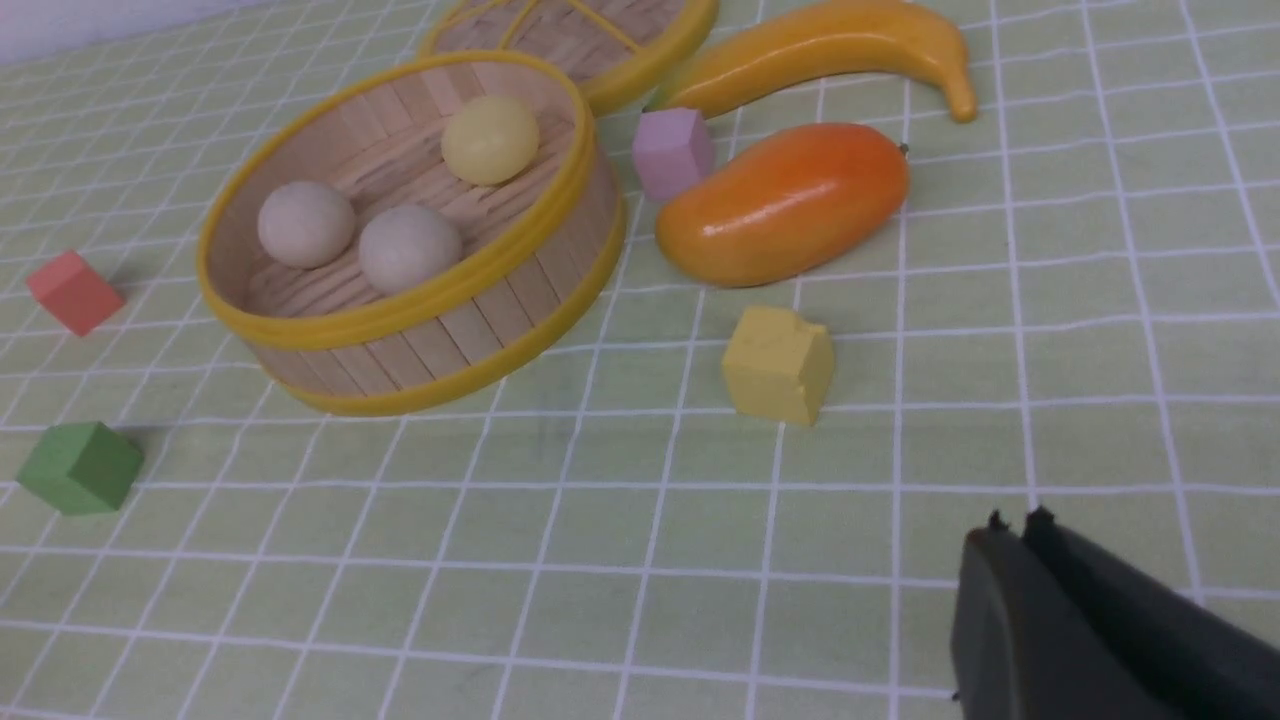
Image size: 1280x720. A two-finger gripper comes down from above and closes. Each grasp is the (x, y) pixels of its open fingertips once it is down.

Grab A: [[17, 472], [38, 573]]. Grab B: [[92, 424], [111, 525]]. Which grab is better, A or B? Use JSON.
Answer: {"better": "B", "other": "slips"}

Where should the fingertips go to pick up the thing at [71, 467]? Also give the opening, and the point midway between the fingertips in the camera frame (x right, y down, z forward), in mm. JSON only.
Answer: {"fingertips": [[48, 537], [113, 425]], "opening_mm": 72, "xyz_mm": [-314, 56, 495]}

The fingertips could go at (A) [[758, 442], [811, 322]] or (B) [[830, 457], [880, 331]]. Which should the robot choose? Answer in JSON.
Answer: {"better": "A", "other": "slips"}

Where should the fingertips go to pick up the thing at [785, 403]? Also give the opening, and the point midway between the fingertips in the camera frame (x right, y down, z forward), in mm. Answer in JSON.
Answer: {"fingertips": [[699, 405], [852, 417]], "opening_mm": 68, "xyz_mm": [49, 15, 389]}

